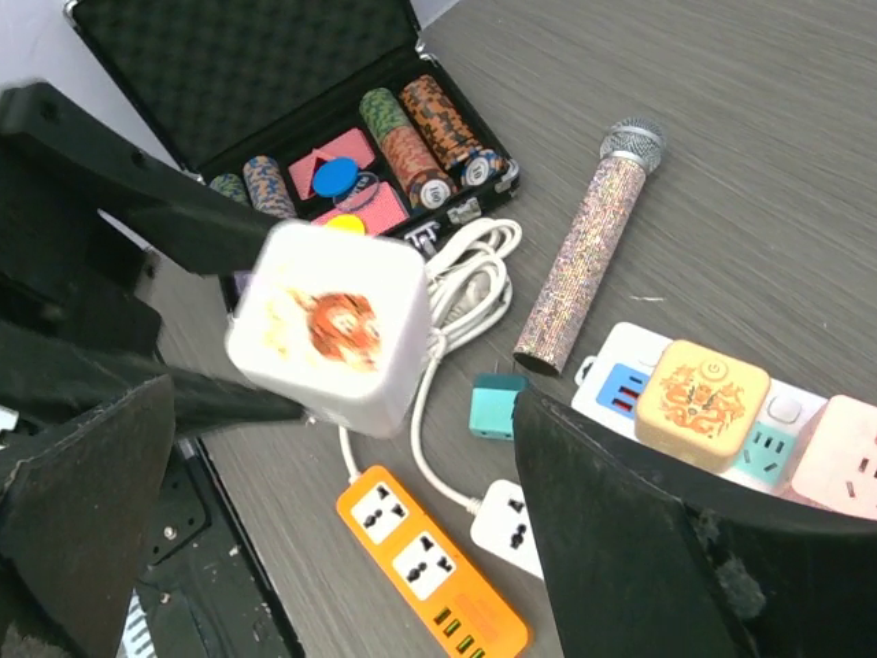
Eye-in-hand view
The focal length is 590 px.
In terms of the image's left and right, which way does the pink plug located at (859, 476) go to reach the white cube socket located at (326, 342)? Left.
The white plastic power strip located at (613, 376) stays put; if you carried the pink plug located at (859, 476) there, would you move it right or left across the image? Left.
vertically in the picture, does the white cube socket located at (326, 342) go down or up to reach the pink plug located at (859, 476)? Down.
